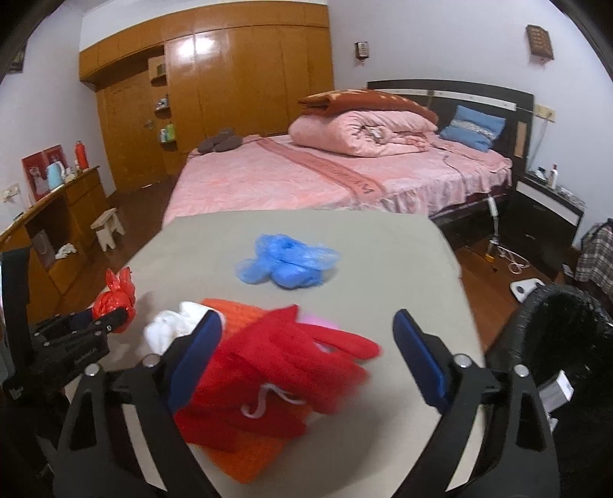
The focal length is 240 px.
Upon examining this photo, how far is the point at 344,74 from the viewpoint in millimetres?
2532

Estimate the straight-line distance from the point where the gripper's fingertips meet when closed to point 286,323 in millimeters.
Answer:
72

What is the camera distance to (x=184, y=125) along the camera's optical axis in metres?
2.39

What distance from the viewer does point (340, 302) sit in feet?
0.86

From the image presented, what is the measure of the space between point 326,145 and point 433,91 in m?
1.40

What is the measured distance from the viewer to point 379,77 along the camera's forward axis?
201.7cm

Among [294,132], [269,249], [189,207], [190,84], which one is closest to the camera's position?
[269,249]

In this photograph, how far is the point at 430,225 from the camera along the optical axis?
0.39 m

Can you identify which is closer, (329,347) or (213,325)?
(213,325)

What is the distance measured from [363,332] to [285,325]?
0.284 feet

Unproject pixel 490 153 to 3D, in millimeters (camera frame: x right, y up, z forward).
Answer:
(1193, 638, 1083)

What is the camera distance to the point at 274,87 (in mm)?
2571

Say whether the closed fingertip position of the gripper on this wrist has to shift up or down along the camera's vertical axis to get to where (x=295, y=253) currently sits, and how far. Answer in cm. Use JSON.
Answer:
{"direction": "up", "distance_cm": 3.5}

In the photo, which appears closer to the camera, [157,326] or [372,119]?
[157,326]

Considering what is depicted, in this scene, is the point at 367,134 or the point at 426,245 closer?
the point at 426,245

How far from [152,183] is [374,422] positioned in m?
3.92

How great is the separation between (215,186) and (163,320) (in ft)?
2.45

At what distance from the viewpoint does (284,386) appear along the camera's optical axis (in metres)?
0.15

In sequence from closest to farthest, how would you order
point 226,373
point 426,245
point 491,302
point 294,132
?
point 226,373, point 426,245, point 491,302, point 294,132

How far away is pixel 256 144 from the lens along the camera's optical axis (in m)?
1.61

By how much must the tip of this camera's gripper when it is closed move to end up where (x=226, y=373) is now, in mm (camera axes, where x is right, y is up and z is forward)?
(-64, -58, 28)

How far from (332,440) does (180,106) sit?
10.828 ft

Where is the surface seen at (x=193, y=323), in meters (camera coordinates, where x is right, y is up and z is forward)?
(-0.107, -0.067, 0.194)

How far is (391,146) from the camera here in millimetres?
1041

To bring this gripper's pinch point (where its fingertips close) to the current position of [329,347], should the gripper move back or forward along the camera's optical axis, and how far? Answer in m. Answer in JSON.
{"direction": "forward", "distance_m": 0.046}

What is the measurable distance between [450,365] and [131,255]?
189.3 centimetres

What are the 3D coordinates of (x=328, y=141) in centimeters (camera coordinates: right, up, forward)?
(10.3, 53.1, 104.4)
